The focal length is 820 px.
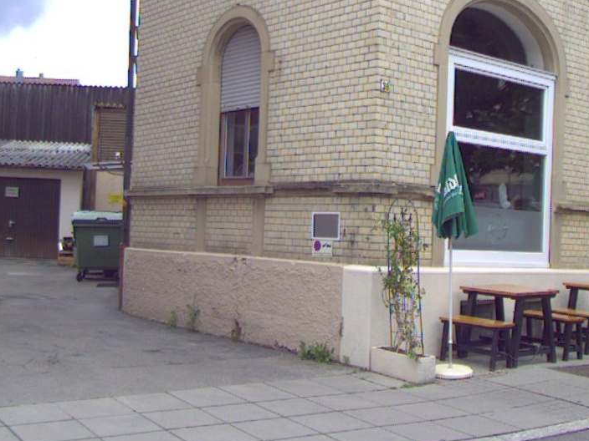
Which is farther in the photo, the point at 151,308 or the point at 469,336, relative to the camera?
the point at 151,308

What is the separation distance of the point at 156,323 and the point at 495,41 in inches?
228

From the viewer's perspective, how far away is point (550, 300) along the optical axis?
34.8 ft

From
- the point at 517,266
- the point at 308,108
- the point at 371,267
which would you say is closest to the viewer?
the point at 371,267

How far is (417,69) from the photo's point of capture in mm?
9130

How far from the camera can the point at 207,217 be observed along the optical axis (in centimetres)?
1068

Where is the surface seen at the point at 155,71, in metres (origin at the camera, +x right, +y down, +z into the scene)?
(-2.02, -2.07, 11.74)

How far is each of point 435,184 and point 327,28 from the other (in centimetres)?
225

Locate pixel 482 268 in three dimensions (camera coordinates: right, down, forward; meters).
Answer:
(2.18, 0.54, 9.79)

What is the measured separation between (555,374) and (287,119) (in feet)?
12.9

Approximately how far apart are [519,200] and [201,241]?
13.8ft

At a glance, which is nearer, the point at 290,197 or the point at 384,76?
the point at 384,76

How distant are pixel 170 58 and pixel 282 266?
3.75 metres

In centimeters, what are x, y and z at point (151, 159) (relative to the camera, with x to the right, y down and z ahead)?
(-208, -85, 1177)

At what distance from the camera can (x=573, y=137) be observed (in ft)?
37.0

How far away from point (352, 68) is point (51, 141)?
19052 mm

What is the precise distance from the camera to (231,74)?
10.7m

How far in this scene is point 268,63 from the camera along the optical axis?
9.98 metres

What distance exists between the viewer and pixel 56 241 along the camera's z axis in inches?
817

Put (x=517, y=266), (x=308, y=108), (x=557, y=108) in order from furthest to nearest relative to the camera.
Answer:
(x=557, y=108)
(x=517, y=266)
(x=308, y=108)

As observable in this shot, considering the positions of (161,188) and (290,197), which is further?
(161,188)

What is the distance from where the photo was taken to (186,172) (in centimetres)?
1105

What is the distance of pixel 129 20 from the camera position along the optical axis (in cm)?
1253
